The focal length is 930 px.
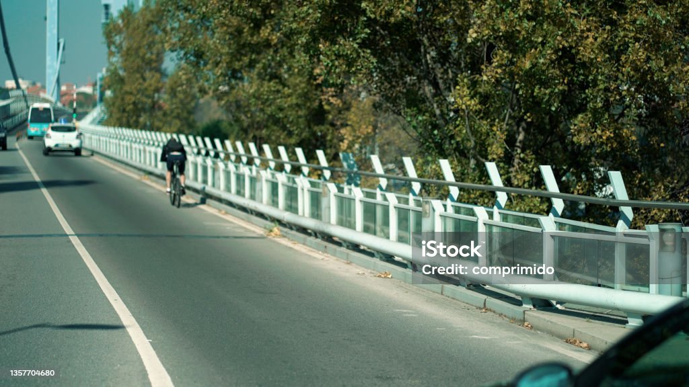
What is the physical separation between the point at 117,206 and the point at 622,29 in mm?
12192

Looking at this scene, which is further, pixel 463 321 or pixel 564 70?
pixel 564 70

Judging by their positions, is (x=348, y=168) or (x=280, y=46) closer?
(x=348, y=168)

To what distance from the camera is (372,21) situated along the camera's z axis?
18891mm

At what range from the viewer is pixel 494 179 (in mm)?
10641

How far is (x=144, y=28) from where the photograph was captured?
6228 cm

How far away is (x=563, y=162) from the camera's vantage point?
18.6 metres

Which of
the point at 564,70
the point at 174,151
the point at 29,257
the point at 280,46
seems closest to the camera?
the point at 29,257

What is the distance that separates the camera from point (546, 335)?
26.8ft

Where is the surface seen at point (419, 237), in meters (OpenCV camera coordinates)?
(0.91, 0.53, 11.29)

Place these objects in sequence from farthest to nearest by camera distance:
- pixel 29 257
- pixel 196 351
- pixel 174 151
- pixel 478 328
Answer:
pixel 174 151 → pixel 29 257 → pixel 478 328 → pixel 196 351

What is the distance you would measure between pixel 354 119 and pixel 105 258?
55.3 feet

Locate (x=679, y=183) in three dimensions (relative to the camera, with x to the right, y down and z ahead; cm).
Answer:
(631, -20, 1755)

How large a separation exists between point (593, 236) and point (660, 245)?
790mm

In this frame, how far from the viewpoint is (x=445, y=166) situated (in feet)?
37.3

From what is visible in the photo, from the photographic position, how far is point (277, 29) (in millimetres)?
26734

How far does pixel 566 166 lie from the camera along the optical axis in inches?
742

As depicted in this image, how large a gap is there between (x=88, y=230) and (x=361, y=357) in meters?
10.4

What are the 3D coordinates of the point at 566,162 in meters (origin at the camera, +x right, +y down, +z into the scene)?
(4.43, -0.62, 18.58)

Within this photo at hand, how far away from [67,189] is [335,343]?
20.3 meters

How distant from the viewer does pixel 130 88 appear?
207ft

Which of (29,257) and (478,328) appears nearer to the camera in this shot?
(478,328)

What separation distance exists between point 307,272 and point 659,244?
18.6ft
